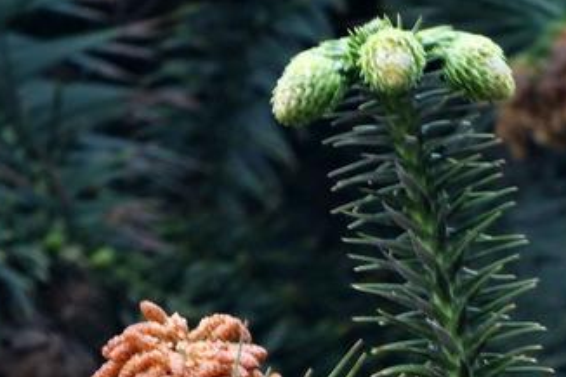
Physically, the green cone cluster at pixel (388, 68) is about 3.7 cm in length.
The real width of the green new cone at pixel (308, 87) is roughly 1.0 cm.
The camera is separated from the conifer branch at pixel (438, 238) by 42.1 cm.
